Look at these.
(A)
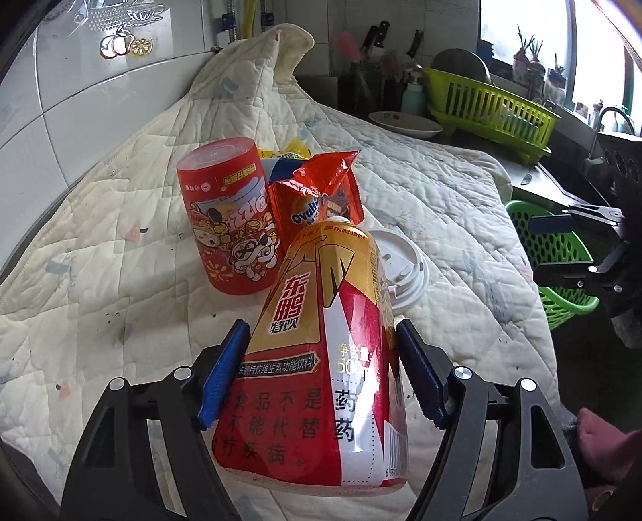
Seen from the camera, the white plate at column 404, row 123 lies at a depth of 55.9 cm.
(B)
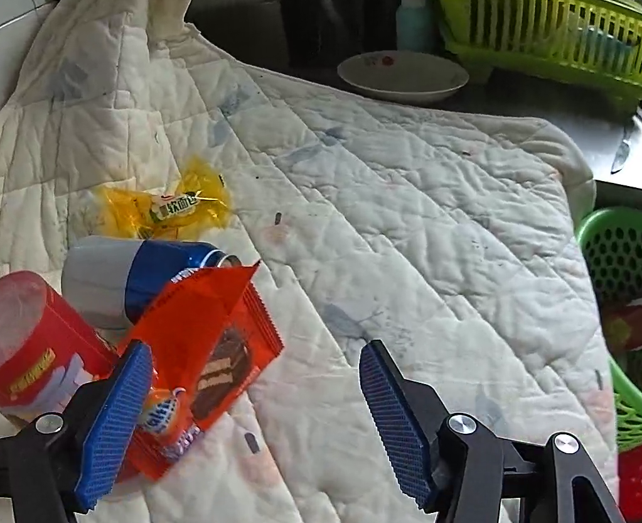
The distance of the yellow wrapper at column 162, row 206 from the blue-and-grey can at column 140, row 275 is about 9.9 cm.
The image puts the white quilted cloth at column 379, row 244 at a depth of 28.8 cm.
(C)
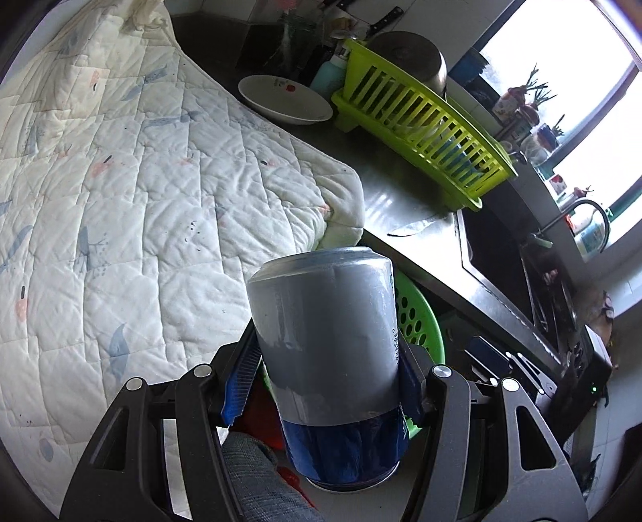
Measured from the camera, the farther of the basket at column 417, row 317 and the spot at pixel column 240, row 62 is the spot at pixel column 240, row 62.
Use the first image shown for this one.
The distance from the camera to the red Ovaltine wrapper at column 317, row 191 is 18.4 cm.
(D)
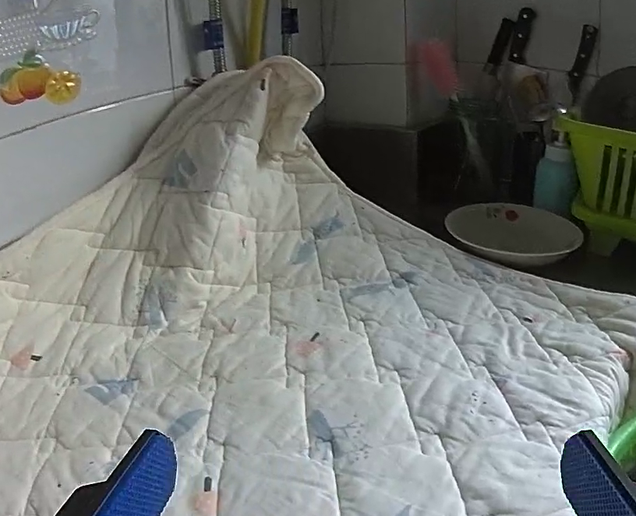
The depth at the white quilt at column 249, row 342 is 43.7 cm.
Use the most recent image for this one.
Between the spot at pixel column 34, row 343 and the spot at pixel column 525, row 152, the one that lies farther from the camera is the spot at pixel column 525, row 152.
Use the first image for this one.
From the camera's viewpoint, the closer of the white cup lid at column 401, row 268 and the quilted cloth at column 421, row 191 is the white cup lid.
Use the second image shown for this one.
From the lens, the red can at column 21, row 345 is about 10.5 cm away.
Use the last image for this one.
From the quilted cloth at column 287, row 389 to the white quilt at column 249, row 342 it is 7.9 cm.
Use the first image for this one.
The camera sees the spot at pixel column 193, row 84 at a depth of 29.9 cm.
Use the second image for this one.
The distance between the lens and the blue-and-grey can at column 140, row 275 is 19.9 cm.
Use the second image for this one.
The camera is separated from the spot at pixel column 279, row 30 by 55.8 cm.
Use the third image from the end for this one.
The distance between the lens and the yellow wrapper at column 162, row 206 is 28.0 cm.
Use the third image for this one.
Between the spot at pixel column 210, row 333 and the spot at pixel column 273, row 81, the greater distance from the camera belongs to the spot at pixel column 273, row 81.
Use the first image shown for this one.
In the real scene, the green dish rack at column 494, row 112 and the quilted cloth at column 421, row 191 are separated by 43.7 cm, point to point.
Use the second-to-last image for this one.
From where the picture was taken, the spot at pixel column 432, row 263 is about 37.3 cm away.
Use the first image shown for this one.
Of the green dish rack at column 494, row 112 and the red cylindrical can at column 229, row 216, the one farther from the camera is the green dish rack.
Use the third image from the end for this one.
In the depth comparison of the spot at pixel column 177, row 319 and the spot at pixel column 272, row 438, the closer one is the spot at pixel column 177, row 319.
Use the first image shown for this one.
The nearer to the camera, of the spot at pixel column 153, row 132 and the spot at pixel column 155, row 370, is the spot at pixel column 155, row 370.
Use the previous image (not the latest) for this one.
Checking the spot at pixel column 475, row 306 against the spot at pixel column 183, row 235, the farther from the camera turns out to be the spot at pixel column 475, row 306.
